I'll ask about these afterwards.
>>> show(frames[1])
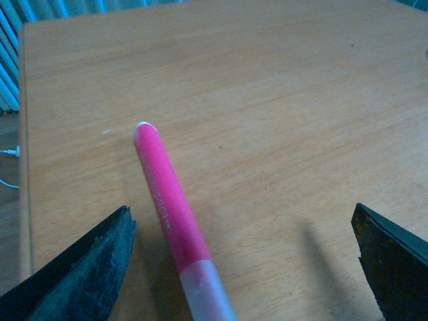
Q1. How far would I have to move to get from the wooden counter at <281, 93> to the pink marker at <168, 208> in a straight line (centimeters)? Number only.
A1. 13.8

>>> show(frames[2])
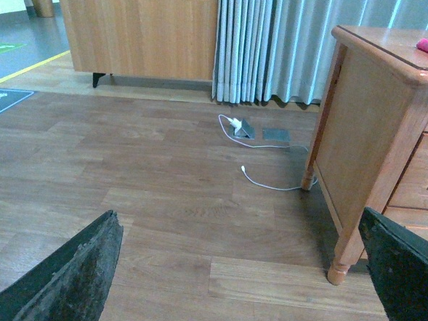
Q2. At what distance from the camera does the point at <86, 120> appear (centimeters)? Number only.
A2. 140.7

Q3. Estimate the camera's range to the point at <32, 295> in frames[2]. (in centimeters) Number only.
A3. 6.1

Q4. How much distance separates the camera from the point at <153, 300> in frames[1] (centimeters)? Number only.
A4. 10.9

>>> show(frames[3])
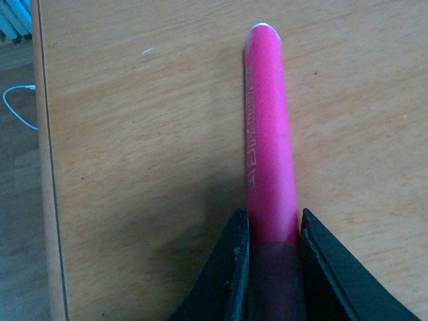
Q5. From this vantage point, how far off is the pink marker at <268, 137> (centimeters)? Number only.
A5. 11.1

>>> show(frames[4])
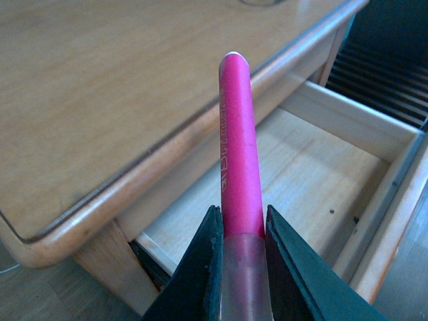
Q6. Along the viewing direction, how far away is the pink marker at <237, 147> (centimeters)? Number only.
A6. 11.6

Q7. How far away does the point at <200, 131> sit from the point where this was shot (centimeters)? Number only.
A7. 21.5

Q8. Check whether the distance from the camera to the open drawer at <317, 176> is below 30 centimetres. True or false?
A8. false

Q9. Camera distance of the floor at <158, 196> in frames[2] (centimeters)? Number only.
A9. 96.6

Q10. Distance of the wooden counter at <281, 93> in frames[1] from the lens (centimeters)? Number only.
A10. 21.1

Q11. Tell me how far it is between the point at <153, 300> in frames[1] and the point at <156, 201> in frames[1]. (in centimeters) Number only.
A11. 4.4

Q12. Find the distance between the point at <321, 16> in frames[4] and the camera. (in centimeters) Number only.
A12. 32.8

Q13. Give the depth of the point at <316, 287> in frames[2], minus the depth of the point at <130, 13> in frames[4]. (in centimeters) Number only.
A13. 36.7

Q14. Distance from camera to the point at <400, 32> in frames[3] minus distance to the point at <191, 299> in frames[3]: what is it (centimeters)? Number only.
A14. 8.0

